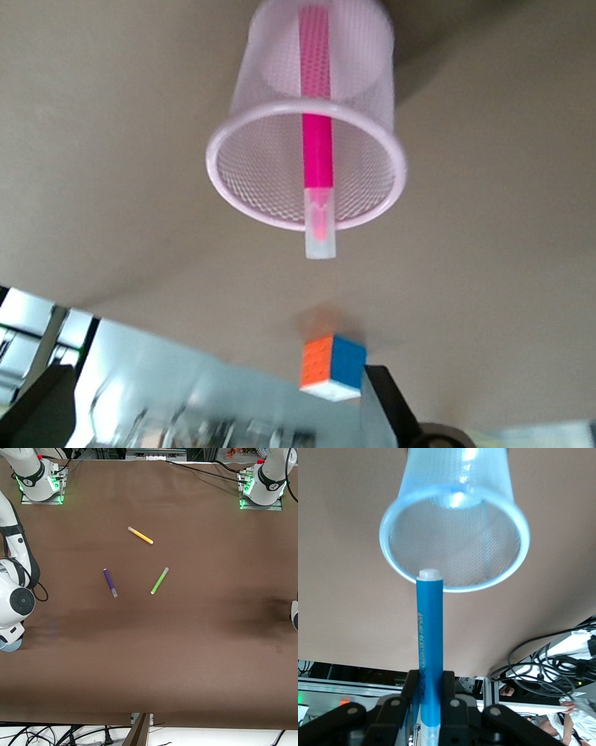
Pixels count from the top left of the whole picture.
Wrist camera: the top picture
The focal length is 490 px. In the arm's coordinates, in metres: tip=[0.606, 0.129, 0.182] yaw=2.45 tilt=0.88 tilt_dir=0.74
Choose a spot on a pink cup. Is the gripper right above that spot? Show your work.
Pink cup: at (259, 87)
Where the gripper would land: (284, 35)
Error right in the image ≈ -0.003 m
Error up in the image ≈ 0.030 m (measured in the arm's xy plane; from this camera angle, the point appears below the landing spot)
Image right, in the arm's axes = (cos(yaw), sin(yaw)) = (cos(2.45), sin(2.45)) = (-0.770, 0.638)
Image up, in the arm's axes = (-sin(yaw), cos(yaw)) = (-0.638, -0.770)
Move = error right * image right + error up * image up = -0.003 * (-0.770, 0.638) + 0.030 * (-0.638, -0.770) = (-0.017, -0.025) m
Goal = tip + move = (0.606, 0.129) + (-0.017, -0.025) = (0.589, 0.104) m
Distance to move = sqrt((-0.017)^2 + (-0.025)^2) = 0.030 m
Lined up (within 0.02 m)? 0.030 >= 0.02, so no
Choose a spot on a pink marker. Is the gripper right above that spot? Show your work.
Pink marker: at (316, 125)
Where the gripper would land: (284, 35)
Error right in the image ≈ 0.023 m
Error up in the image ≈ 0.001 m
Image right, in the arm's axes = (cos(yaw), sin(yaw)) = (cos(2.45), sin(2.45)) = (-0.770, 0.638)
Image up, in the arm's axes = (-sin(yaw), cos(yaw)) = (-0.638, -0.770)
Move = error right * image right + error up * image up = 0.023 * (-0.770, 0.638) + 0.001 * (-0.638, -0.770) = (-0.018, 0.014) m
Goal = tip + move = (0.606, 0.129) + (-0.018, 0.014) = (0.588, 0.143) m
Distance to move = sqrt((-0.018)^2 + 0.014^2) = 0.023 m
Lined up (within 0.02 m)? 0.023 >= 0.02, so no
